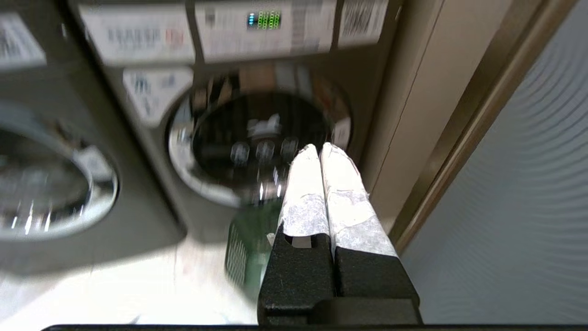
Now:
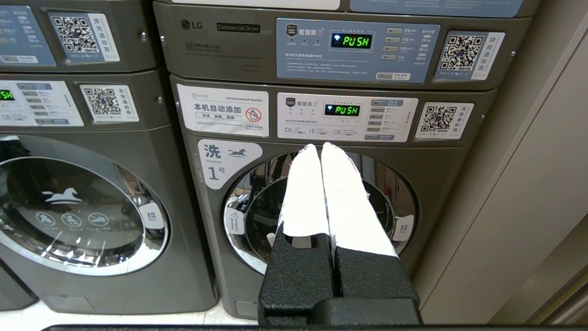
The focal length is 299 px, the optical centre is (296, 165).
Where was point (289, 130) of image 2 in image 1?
[215, 49]
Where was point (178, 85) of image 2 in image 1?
[80, 8]
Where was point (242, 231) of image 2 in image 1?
[192, 167]
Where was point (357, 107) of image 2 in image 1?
[278, 16]
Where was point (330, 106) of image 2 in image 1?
[251, 17]
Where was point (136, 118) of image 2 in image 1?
[41, 60]
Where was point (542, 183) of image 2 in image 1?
[452, 71]
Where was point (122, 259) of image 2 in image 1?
[76, 214]
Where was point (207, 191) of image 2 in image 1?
[146, 128]
